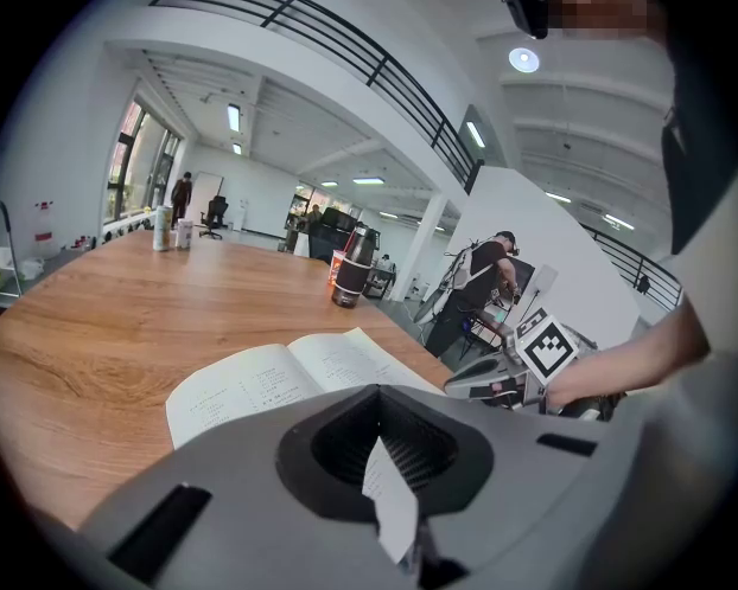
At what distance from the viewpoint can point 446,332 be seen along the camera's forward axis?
5.218 ft

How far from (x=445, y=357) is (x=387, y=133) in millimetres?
3123

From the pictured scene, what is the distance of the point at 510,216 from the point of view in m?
2.76

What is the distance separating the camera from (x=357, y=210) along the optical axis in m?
5.19

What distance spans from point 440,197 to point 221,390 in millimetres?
3810

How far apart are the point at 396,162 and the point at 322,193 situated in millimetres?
3156

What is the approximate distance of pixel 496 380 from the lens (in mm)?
195

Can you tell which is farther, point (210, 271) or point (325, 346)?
point (210, 271)

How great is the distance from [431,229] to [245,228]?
18.374 feet

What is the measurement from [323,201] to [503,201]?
16.375ft

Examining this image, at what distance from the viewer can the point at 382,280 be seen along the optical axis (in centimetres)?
362.4

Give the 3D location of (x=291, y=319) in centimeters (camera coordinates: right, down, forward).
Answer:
(-17.5, 5.5, 38.6)

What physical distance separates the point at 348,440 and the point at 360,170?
188.87 inches

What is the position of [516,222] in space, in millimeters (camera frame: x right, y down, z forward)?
(2799, -1404, 2677)

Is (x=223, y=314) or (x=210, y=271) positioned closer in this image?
(x=223, y=314)

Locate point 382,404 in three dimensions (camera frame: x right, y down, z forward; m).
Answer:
(0.008, 0.065, 0.096)

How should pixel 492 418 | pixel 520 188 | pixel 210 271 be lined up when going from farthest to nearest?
pixel 520 188, pixel 210 271, pixel 492 418

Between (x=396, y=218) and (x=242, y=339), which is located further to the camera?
(x=396, y=218)

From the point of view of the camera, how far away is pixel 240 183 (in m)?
4.31

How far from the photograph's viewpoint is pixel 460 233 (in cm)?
352.5

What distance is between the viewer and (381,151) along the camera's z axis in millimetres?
2694

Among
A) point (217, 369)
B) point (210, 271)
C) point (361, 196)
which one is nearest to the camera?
point (217, 369)

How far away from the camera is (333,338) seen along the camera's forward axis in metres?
0.31
